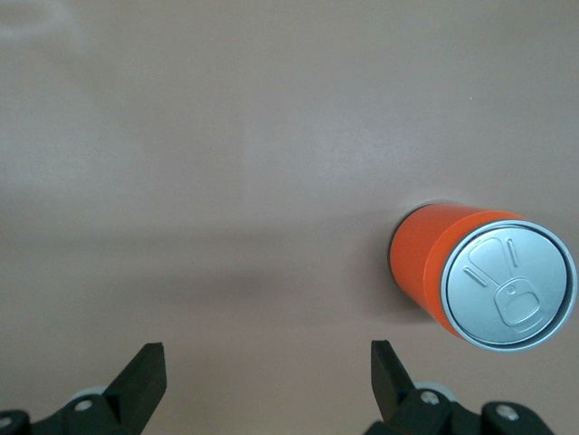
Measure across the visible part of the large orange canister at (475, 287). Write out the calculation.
Physical size: about 16.7 cm
Edge pixels: (453, 332), (512, 213)
Size in the image = sqrt((512 - 453)^2 + (332 - 213)^2) = 133 px
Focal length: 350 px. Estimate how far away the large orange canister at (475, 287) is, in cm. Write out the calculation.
Distance = focal length * physical size / size in the image = 350 * 16.7 / 133 = 43.9 cm
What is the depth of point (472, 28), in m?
0.573
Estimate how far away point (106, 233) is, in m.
0.624
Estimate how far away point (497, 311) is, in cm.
43.4
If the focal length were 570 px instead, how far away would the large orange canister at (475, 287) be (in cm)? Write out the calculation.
Distance = focal length * physical size / size in the image = 570 * 16.7 / 133 = 71.6 cm
